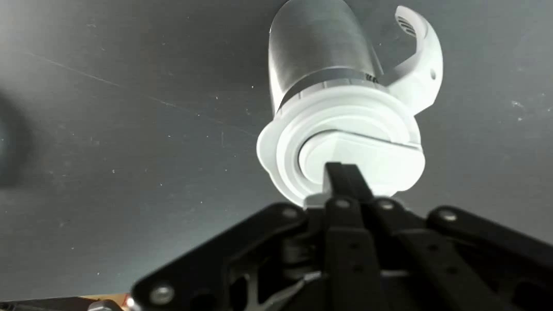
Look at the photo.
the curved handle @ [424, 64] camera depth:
0.221 meters.
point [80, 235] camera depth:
0.595 meters.
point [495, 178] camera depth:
0.524 meters.
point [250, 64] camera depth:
0.437 meters.
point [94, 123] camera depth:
0.482 meters.
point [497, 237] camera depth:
0.110 meters.
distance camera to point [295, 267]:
0.125 meters.
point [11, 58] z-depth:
0.434 meters.
